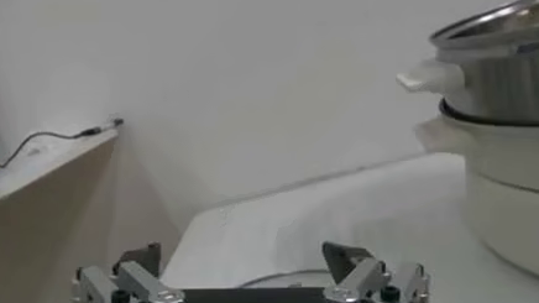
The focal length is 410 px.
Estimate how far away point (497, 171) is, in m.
0.336
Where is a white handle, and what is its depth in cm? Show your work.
Pixel: (435, 77)
Opposite edges: (397, 76), (464, 76)
Apparent size = 464 - 397 = 67 px
Physical size ~ 6.0 cm
Distance = focal length * physical size / apparent size = 410 * 6.0 / 67 = 36.7 cm
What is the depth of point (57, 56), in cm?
76.4
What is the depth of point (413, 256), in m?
0.440
